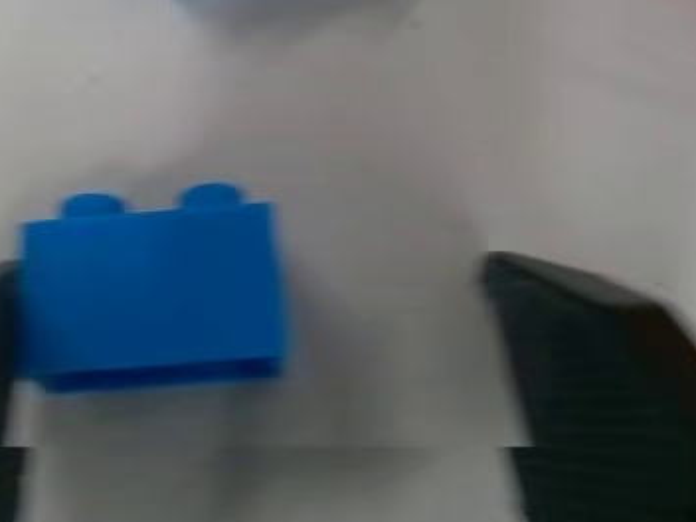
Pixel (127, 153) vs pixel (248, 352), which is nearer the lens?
pixel (248, 352)

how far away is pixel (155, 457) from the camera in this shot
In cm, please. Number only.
10.0

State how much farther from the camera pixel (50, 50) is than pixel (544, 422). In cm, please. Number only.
3.3

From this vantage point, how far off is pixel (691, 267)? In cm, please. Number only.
11.9

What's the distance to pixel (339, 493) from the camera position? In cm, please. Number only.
10.0

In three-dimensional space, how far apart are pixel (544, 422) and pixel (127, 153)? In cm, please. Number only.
6.9

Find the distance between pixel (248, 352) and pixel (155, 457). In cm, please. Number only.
2.2

